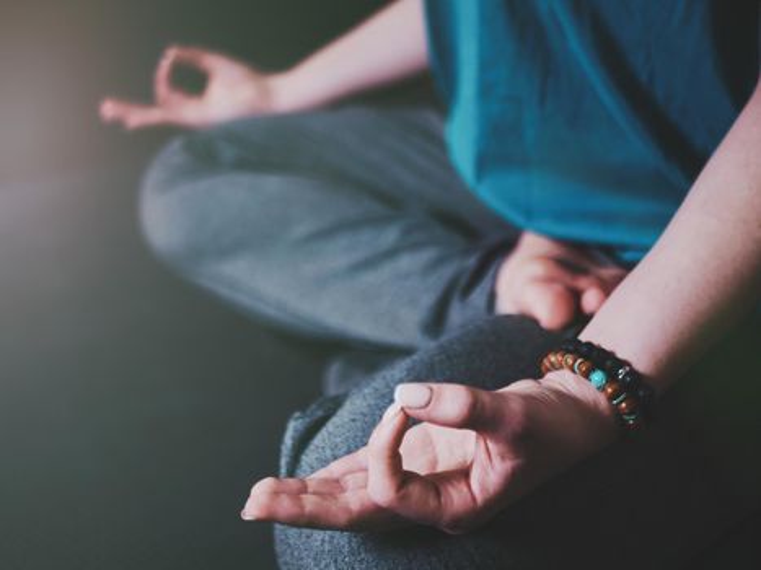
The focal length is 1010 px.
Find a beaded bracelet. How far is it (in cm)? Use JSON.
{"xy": [605, 378], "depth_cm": 51.3}
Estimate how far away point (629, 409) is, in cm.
51.2
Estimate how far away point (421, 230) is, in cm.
75.4
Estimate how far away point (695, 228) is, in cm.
53.7
